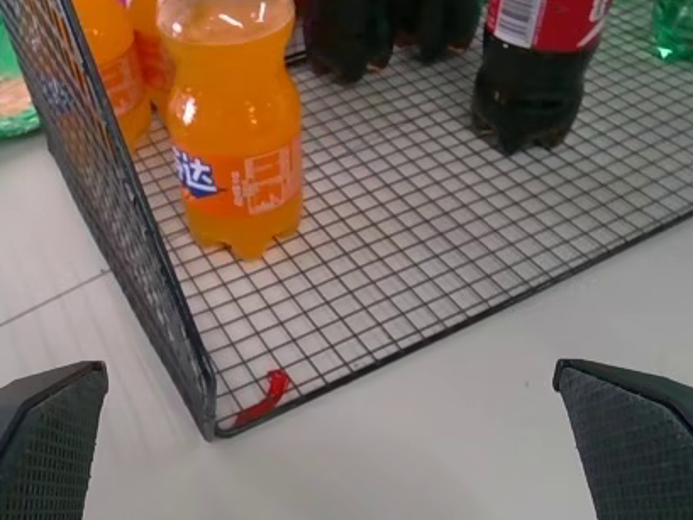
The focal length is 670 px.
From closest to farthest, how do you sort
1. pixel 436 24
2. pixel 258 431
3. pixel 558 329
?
pixel 258 431 → pixel 558 329 → pixel 436 24

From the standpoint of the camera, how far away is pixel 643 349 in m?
0.29

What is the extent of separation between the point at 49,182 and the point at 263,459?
235 millimetres

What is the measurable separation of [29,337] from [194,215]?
0.10 meters

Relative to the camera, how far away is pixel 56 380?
0.09m

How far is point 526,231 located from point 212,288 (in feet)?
0.53

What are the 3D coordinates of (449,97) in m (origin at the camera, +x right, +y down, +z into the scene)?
(0.065, -0.104, 0.446)

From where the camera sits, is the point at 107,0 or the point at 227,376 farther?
the point at 107,0

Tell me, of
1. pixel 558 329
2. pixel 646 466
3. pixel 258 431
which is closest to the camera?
pixel 646 466

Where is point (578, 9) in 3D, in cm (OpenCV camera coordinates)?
(11.0, -12.0, 34.0)

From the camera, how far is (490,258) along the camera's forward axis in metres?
0.34

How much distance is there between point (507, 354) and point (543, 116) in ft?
0.50

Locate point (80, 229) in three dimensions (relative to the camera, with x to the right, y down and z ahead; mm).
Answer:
(-147, -17, 353)

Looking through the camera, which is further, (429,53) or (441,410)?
(429,53)

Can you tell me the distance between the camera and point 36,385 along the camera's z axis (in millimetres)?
83

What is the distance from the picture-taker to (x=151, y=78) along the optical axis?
1.252 feet

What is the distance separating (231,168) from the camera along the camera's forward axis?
0.971ft

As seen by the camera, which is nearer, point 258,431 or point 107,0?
point 258,431

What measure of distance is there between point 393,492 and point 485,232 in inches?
6.19

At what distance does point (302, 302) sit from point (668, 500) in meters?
0.24

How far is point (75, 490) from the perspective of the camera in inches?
3.31

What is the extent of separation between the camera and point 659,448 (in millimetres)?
82

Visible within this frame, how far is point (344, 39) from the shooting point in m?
0.43
